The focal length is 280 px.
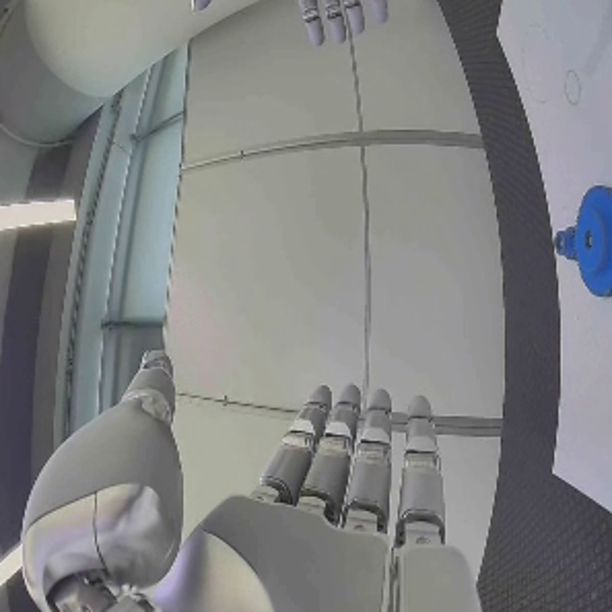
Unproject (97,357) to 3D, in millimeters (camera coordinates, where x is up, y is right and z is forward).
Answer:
(-231, -1242, 1361)

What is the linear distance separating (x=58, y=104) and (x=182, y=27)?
80.3cm

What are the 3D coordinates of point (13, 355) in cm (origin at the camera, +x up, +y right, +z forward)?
(-18.7, -164.2, 100.2)

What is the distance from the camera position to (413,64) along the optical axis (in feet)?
3.202

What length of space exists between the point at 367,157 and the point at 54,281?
1.662 m

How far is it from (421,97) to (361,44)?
34.3cm

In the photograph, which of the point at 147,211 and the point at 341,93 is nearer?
the point at 341,93

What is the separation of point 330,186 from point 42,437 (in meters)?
1.803

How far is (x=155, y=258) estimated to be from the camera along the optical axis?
1.525 meters

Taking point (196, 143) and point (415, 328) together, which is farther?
point (196, 143)

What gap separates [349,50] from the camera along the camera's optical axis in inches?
41.77

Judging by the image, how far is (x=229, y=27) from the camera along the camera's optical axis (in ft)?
4.281

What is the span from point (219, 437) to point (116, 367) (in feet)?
3.609

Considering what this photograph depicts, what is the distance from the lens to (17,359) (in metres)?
1.027

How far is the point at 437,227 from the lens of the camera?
2.829 feet

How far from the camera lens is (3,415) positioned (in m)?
0.914

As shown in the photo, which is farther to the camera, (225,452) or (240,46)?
(240,46)

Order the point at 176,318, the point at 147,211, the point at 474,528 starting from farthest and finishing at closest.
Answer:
1. the point at 147,211
2. the point at 176,318
3. the point at 474,528

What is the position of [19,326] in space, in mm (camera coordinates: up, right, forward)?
(-52, -1623, 1049)

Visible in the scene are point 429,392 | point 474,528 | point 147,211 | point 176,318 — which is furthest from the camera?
point 147,211

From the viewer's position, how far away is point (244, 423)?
2.736 ft

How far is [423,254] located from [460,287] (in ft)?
0.457

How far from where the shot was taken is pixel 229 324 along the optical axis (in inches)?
39.61
